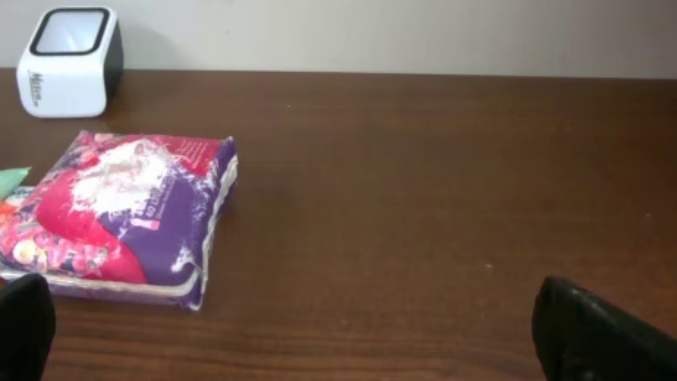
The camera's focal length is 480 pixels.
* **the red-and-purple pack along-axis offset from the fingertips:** 15.2 cm
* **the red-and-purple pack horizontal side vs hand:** Left
